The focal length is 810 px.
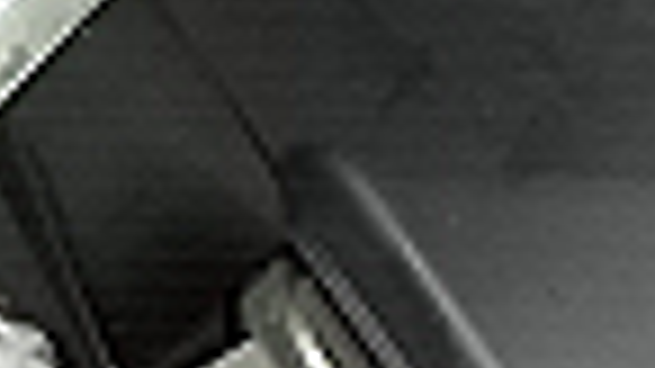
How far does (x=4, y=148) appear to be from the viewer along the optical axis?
0.56m

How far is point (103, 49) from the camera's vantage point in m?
0.52

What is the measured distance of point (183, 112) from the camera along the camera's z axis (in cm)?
49.0

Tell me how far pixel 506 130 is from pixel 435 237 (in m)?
0.06

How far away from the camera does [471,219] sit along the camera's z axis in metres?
0.43

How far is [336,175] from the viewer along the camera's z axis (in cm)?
44.9

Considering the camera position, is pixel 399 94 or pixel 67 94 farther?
pixel 67 94

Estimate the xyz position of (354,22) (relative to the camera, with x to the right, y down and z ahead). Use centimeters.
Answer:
(1.3, -8.7, 45.0)

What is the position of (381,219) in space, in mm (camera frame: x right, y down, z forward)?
(27, 19, 440)

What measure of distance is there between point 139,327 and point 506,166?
242mm

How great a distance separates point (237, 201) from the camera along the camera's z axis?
18.71 inches

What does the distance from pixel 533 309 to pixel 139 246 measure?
0.767 feet

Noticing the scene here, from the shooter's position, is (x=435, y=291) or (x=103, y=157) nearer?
(x=435, y=291)

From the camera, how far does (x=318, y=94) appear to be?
0.46 meters

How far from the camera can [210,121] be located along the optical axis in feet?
1.58

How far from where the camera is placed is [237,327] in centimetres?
37.7

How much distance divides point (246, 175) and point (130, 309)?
0.12 metres

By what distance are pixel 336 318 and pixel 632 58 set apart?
18.0 centimetres

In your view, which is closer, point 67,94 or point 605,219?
point 605,219

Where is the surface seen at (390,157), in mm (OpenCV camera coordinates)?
(31, -14, 441)

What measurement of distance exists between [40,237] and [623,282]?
14.06 inches
